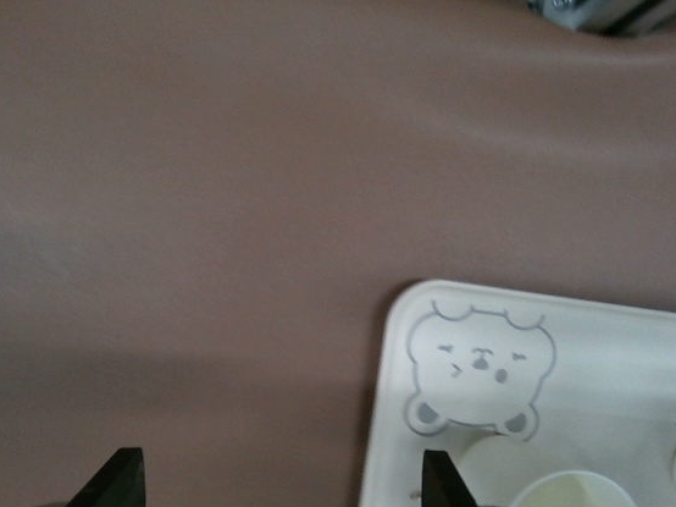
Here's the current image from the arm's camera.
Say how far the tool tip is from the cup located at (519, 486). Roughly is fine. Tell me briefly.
16 cm.
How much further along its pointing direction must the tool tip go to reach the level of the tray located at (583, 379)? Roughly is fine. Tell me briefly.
16 cm more.
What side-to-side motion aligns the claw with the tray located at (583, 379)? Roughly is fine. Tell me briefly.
About 20 cm to the right, I think.
